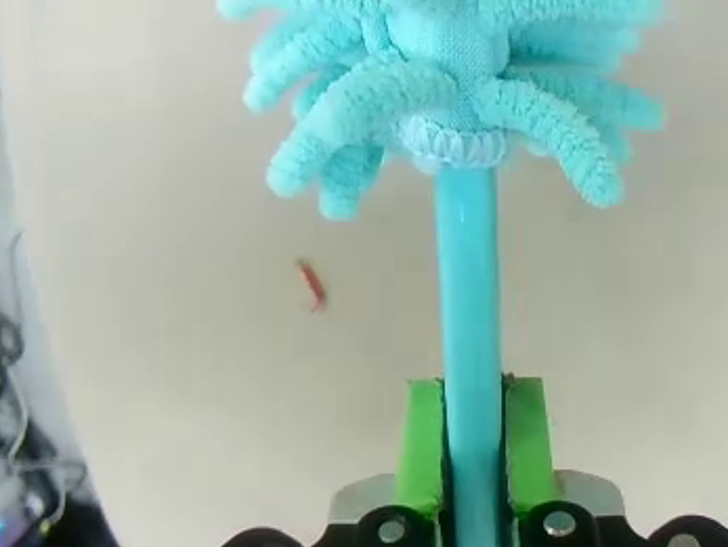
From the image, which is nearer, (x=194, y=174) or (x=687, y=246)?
(x=687, y=246)

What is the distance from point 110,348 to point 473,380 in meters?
0.298

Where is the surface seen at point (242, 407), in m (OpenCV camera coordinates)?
(-0.059, 0.064, 0.360)

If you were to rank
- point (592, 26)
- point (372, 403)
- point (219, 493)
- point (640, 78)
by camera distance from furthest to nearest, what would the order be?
point (219, 493) > point (372, 403) > point (640, 78) > point (592, 26)

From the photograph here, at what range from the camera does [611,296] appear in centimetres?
27.2

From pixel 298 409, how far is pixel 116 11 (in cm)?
19.5

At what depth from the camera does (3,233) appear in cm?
167.1

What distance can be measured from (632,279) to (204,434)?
22.5 cm

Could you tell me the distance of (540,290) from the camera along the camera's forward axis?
0.282m

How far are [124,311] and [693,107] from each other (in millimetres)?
273

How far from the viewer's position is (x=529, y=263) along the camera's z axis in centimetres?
27.9

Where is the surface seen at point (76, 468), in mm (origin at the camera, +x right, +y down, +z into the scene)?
(-757, 507, 1856)

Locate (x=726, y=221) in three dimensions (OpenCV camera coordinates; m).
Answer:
(0.127, -0.018, 0.245)

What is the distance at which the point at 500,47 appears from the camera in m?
0.098

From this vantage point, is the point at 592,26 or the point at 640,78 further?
the point at 640,78

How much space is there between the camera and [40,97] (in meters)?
0.336

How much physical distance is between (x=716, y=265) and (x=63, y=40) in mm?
292

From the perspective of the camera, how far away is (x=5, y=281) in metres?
1.725

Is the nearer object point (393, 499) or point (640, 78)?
point (393, 499)

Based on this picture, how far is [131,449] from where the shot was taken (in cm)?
40.5

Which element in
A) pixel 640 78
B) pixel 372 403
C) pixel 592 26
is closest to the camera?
pixel 592 26

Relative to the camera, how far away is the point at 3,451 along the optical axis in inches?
73.32
